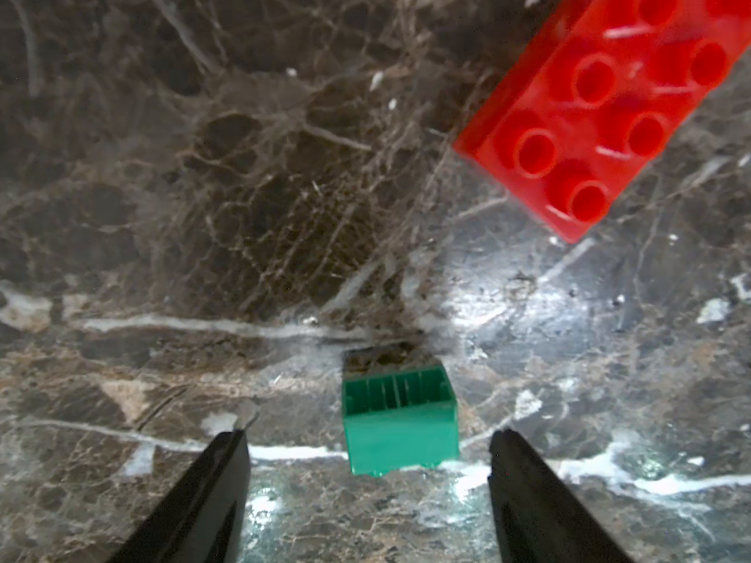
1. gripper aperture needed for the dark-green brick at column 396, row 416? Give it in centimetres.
Close to 3.1 centimetres.
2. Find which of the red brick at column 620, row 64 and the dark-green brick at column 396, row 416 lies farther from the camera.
The dark-green brick is more distant.
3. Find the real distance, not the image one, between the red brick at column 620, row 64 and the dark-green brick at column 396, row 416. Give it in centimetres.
Best guess: 9.3 centimetres.
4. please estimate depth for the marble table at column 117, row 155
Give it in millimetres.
Estimated at 95 millimetres.
